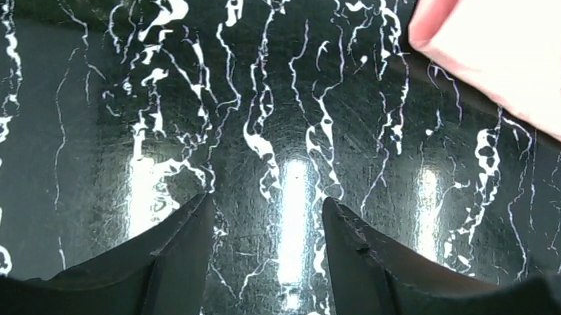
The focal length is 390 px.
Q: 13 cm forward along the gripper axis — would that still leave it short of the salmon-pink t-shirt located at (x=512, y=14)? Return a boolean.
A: true
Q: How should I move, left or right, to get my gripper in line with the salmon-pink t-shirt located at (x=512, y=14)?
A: right
